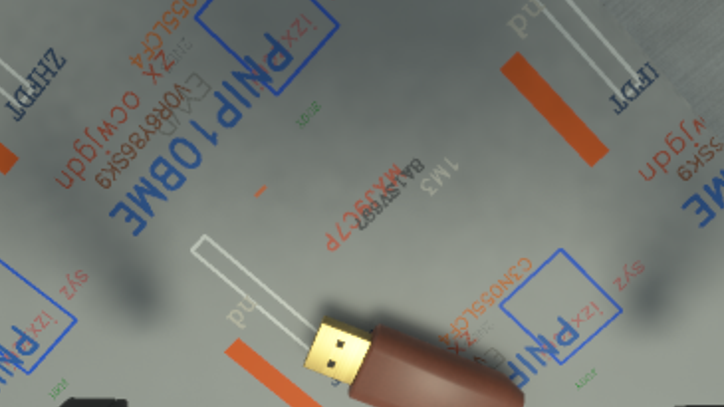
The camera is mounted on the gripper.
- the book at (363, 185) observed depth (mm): 139
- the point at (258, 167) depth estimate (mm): 139
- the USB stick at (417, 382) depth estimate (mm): 137
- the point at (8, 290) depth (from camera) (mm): 150
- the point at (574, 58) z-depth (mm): 130
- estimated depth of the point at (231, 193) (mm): 141
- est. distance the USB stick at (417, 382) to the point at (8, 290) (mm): 95
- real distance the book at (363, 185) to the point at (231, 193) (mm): 29
